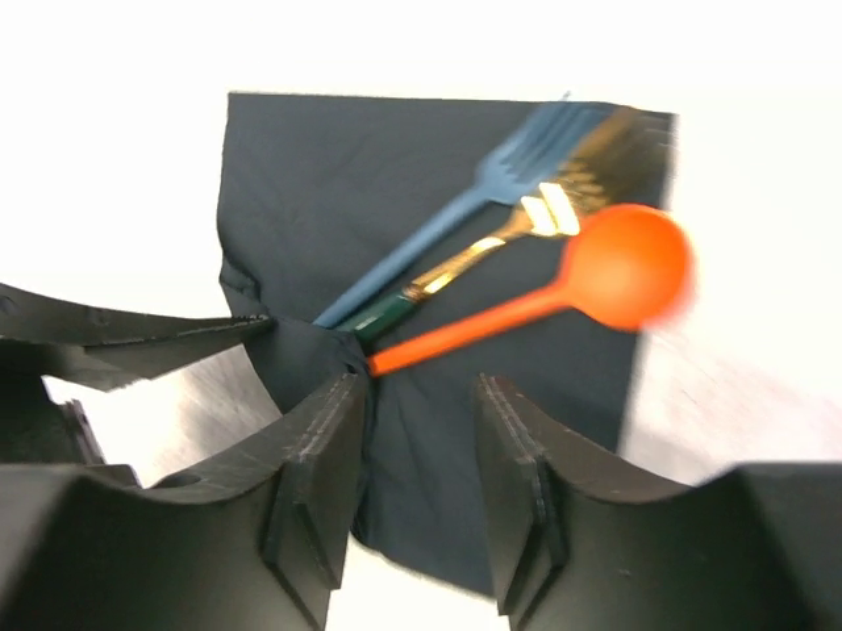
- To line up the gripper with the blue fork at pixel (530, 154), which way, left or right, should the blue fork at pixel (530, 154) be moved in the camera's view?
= left
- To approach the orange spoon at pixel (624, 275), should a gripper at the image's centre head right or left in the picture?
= right
